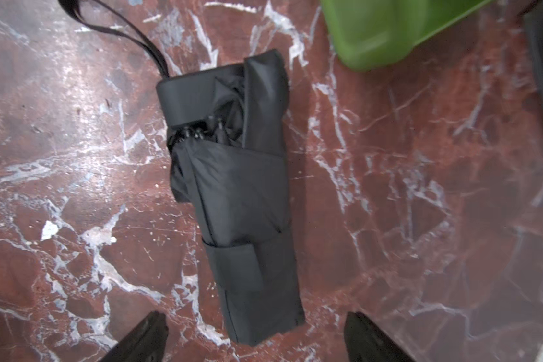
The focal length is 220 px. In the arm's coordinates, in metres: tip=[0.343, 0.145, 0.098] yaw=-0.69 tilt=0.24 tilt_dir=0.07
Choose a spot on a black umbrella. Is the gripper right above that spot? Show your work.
Black umbrella: at (224, 106)
Where the gripper would land: (245, 266)
Error right in the picture ≈ -0.009 m
Error up in the picture ≈ 0.085 m
Picture right, in the arm's axes = (cos(yaw), sin(yaw)) = (cos(-0.69), sin(-0.69)) = (0.771, -0.637)
Picture up, in the arm's axes = (-sin(yaw), cos(yaw)) = (0.637, 0.771)
Move = error right × picture right + error up × picture up = -0.009 × (0.771, -0.637) + 0.085 × (0.637, 0.771) = (0.047, 0.071) m
Goal = tip + move = (0.343, 0.145) + (0.047, 0.071) = (0.390, 0.216) m
Distance to move = √(0.047² + 0.071²) = 0.085 m
Lined up (within 0.02 m)? 0.085 ≥ 0.02, so no
